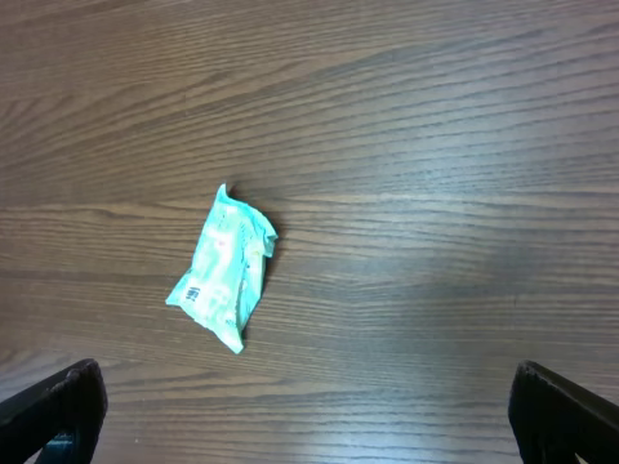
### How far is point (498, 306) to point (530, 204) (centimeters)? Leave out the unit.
8.2

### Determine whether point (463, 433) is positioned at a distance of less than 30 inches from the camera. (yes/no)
yes

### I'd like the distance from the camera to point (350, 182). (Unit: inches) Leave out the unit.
14.1

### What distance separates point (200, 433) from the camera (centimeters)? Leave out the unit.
40.6

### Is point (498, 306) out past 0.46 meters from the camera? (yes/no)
no

